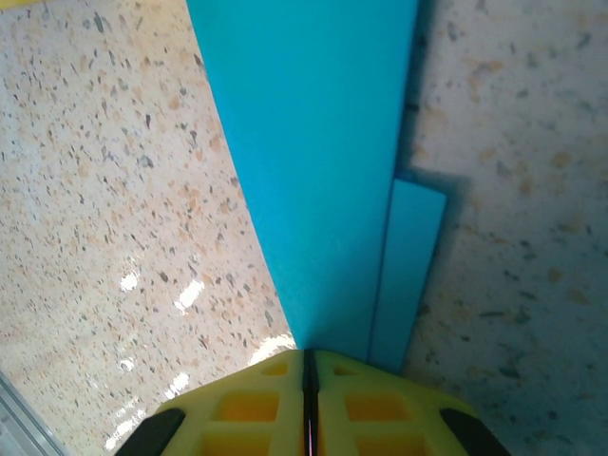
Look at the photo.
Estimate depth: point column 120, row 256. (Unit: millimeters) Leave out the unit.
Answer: 130
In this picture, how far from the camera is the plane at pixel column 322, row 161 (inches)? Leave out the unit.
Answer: 2.9
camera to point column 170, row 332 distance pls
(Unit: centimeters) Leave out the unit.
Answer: 12.7
